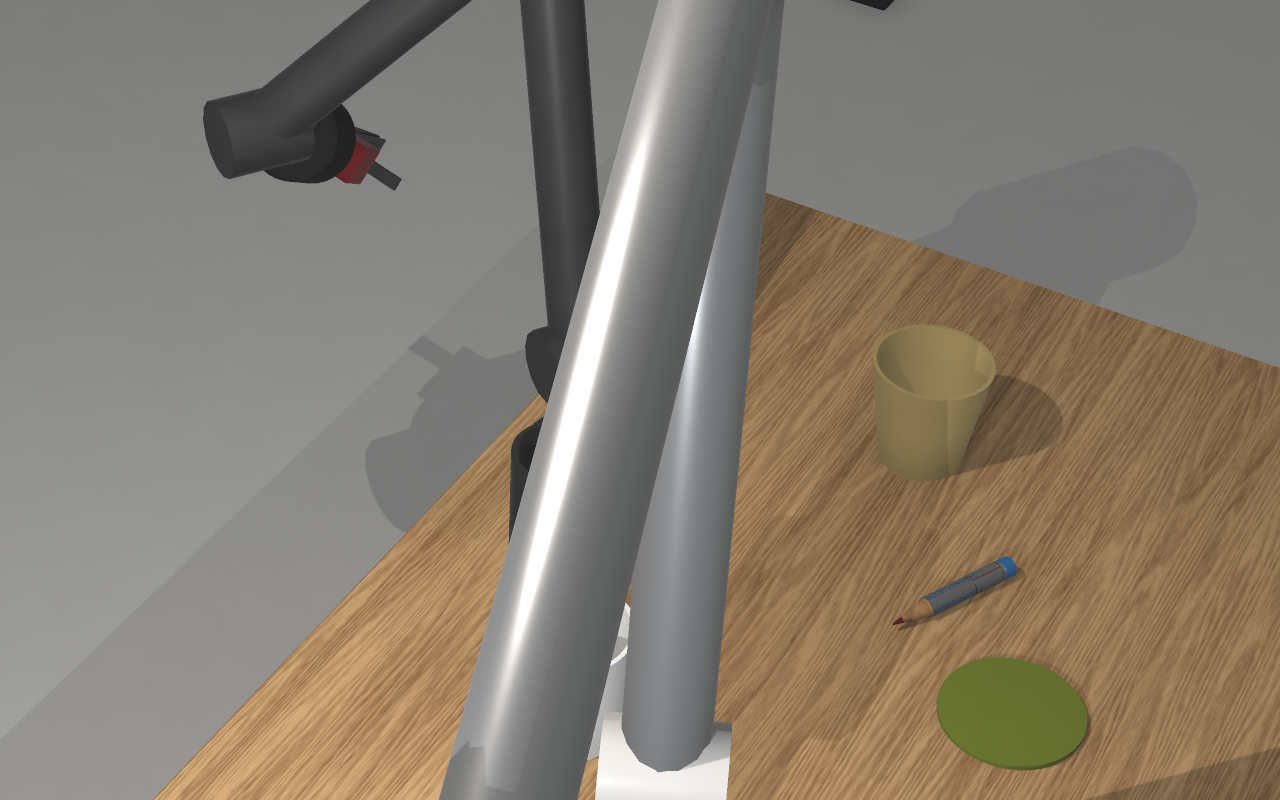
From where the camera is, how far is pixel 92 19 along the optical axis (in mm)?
3510

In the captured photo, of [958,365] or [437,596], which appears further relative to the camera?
[958,365]

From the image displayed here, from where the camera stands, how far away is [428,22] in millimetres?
1638

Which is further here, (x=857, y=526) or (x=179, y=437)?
(x=179, y=437)

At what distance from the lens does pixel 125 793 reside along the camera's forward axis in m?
2.40

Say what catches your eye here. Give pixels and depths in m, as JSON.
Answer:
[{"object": "marker", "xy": [961, 590], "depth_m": 1.727}]

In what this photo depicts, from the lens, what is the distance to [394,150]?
10.798 feet

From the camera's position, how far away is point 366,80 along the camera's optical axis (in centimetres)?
167.1

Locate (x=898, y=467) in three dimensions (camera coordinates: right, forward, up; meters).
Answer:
(0.190, 1.835, -0.050)

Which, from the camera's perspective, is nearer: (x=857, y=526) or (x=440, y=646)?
(x=440, y=646)

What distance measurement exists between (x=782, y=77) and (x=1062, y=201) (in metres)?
0.45

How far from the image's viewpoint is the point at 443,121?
3.35 meters

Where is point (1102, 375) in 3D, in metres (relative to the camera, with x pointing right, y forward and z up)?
(0.360, 1.947, 0.019)

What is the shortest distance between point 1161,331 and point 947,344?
0.24m

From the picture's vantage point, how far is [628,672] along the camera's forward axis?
1380 millimetres

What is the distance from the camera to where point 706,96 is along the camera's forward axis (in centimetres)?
109.9

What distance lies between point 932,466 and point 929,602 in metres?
0.14

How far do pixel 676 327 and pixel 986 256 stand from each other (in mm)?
2172
